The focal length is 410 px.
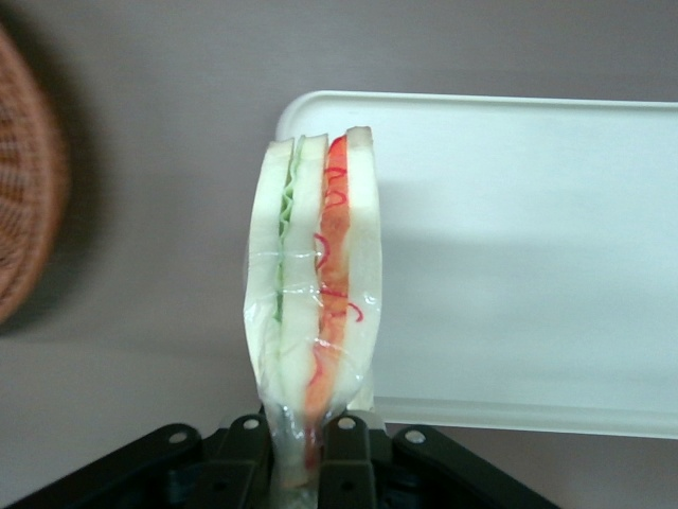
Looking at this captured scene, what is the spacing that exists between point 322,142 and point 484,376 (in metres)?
0.26

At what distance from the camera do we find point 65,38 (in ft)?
0.98

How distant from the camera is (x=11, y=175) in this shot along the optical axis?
0.31 metres

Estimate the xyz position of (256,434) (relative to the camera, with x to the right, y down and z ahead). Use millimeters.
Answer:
(-23, 48, 112)

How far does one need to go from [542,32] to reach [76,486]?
346 mm

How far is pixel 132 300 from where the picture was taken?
348 millimetres

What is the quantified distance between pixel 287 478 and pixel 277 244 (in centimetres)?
7.3

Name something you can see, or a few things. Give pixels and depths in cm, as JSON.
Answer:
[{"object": "wrapped sandwich", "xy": [315, 286], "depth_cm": 13.5}]

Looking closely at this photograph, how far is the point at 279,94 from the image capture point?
0.992 ft

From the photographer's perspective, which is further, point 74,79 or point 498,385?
point 498,385

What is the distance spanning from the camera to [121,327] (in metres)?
0.35

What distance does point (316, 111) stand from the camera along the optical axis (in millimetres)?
302

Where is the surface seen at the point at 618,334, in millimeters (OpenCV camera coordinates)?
(226, 61, 333)

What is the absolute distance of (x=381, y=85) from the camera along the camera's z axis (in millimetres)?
297

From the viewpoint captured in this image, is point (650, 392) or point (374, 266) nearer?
point (374, 266)

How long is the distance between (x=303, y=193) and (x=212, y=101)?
0.637 feet

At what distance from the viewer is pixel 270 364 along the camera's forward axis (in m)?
0.12

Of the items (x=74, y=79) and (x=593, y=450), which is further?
(x=593, y=450)
